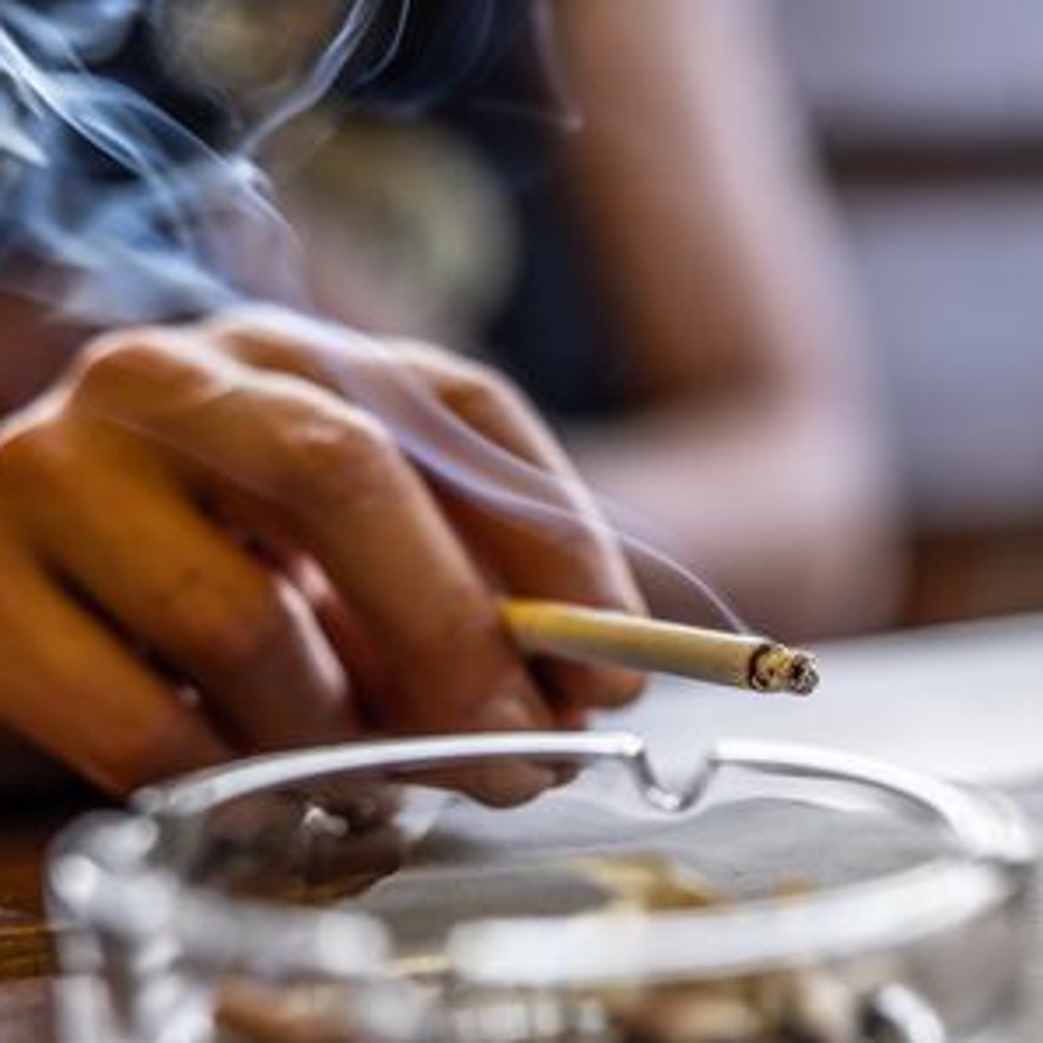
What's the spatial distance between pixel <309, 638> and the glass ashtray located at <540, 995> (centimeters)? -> Somewhere around 16.4 cm.
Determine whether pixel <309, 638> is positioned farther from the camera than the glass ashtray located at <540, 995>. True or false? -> True
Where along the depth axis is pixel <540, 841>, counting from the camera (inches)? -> Approximately 18.7 in.
